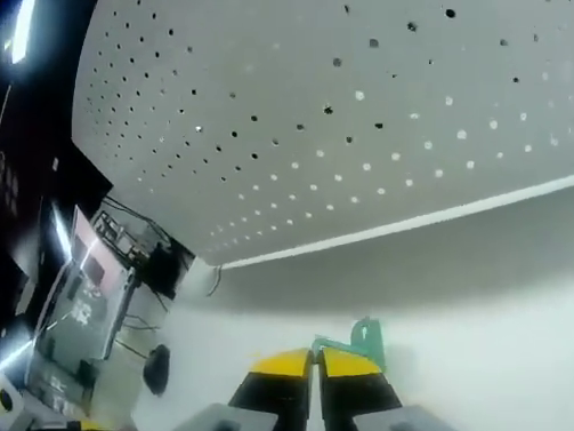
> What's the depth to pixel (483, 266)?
12.9 centimetres
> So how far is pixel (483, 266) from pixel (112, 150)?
41.8 centimetres
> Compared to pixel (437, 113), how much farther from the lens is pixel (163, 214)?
21.1 centimetres
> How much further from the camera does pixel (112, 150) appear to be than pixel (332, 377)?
17.7 centimetres
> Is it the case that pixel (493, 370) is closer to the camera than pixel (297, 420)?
no
